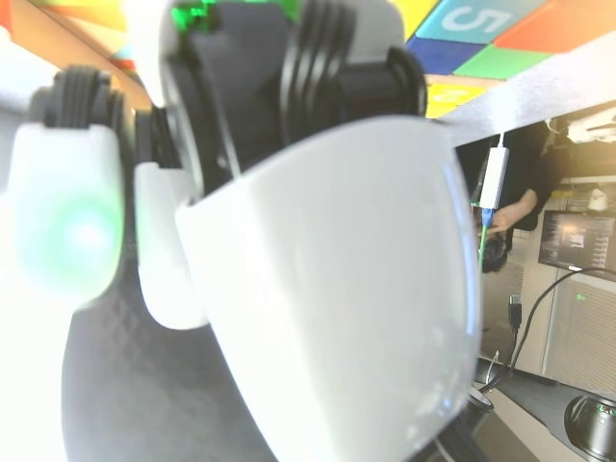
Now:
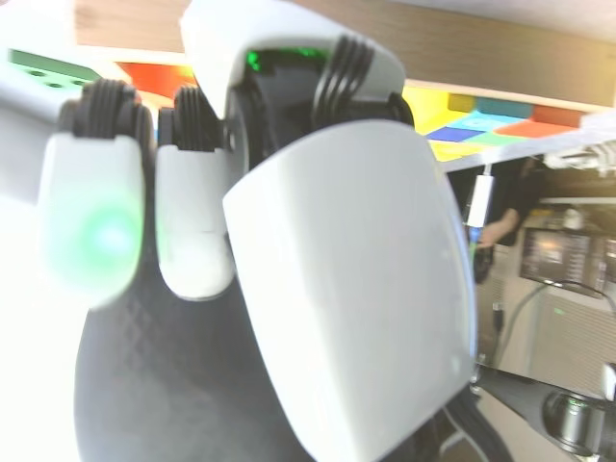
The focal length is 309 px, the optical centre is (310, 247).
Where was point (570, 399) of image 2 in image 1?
[597, 405]
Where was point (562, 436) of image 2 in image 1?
[589, 447]
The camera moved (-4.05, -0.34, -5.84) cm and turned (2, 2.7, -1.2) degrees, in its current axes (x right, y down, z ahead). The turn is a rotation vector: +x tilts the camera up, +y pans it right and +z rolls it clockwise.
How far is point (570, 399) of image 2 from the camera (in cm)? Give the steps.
In image 1: (597, 405)
Lens distortion: too large to triangulate
Estimated depth: about 43.7 cm
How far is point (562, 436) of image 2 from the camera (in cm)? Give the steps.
In image 1: (589, 447)
Lens distortion: too large to triangulate
Estimated depth: about 43.0 cm
